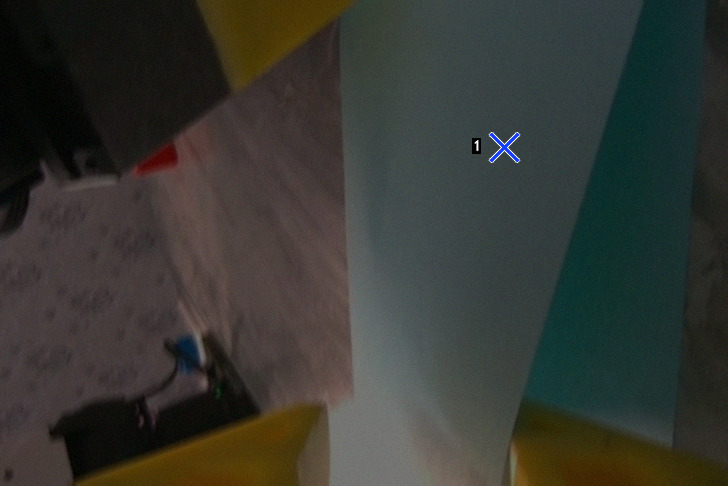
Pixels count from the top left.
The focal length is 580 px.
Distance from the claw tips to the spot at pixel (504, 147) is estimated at 5.2 cm.
